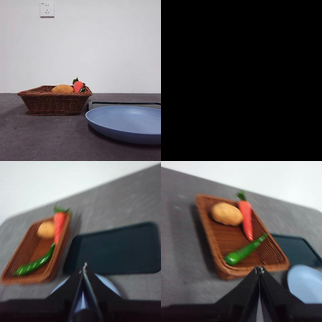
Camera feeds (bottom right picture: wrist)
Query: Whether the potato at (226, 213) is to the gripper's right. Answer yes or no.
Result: No
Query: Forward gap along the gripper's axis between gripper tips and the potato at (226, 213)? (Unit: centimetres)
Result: 35 cm.
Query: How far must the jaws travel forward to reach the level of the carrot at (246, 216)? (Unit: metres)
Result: 0.39 m or so.
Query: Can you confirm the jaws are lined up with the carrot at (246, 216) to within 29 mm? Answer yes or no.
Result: No
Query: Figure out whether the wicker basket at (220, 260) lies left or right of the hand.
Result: Pretty sure it's left.
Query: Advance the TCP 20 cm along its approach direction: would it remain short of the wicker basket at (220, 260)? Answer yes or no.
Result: No
